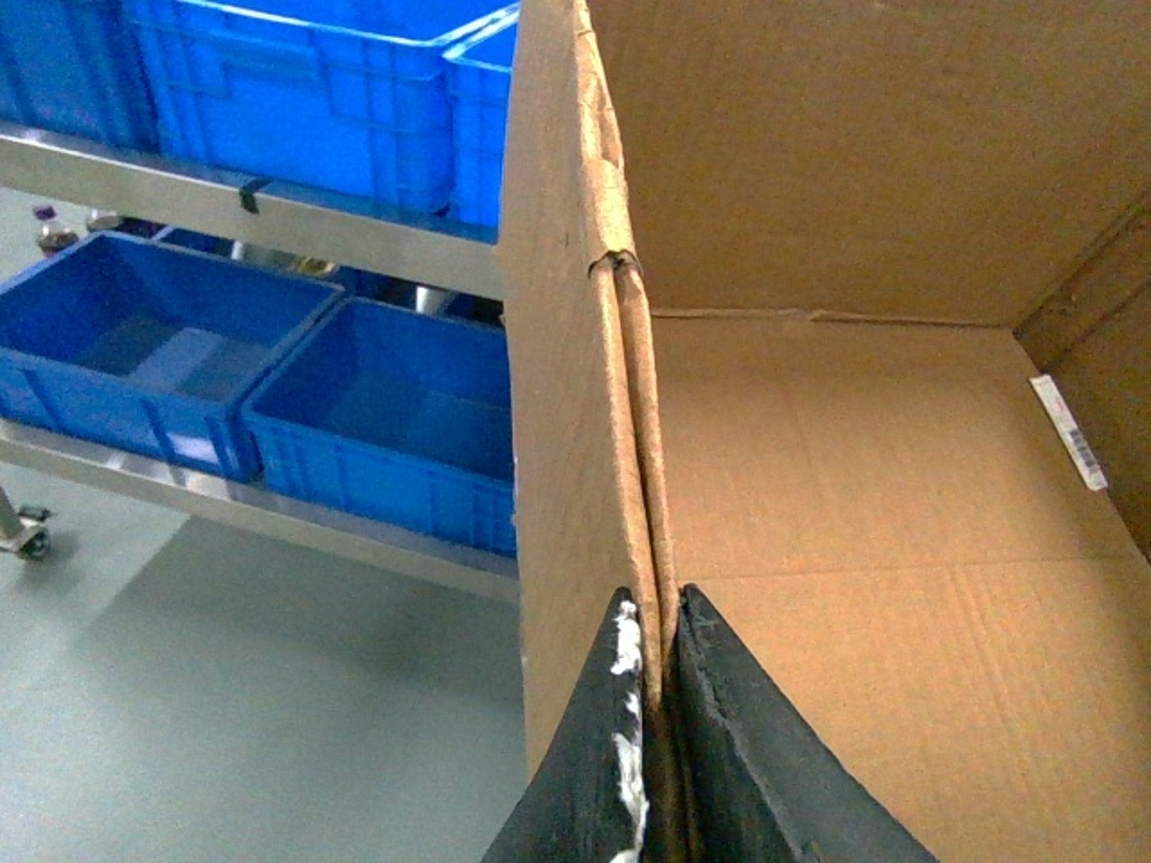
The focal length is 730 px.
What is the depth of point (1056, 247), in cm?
36.3
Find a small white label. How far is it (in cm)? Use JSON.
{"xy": [1045, 387], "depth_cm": 39.4}
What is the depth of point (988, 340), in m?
0.411
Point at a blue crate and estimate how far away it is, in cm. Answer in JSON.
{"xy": [389, 462], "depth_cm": 97.9}
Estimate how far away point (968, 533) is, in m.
0.338
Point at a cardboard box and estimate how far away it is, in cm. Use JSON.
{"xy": [865, 205], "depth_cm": 32.7}
